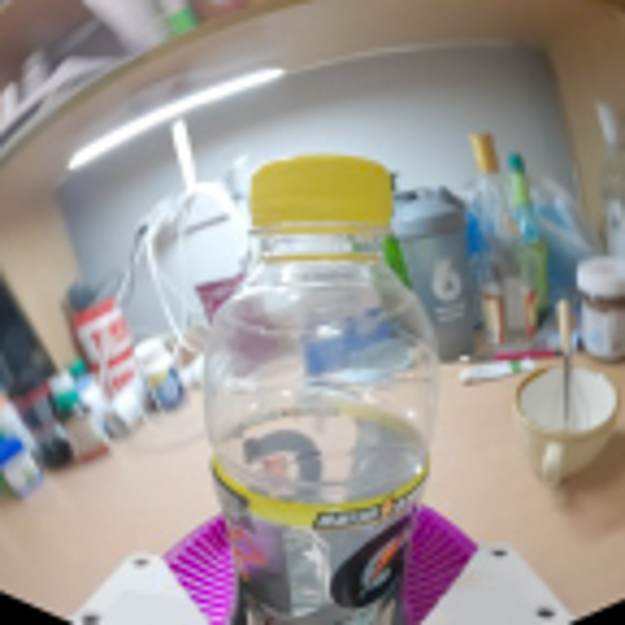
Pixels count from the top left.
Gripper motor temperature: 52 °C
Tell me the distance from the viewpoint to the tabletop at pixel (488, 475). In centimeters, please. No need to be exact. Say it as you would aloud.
Twenty-eight centimetres.

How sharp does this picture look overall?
It looks rather soft and blurry, with little fine detail.

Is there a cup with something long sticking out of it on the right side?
Yes, a pale cup on the right has a long, thin utensil standing in it.

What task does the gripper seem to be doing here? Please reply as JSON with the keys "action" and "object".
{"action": "grasping or about to grasp", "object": "clear plastic bottle"}

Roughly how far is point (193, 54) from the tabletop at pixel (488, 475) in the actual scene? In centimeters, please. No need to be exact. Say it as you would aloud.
Fifty-two centimetres.

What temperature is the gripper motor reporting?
The gripper motor is reporting 52 °C.

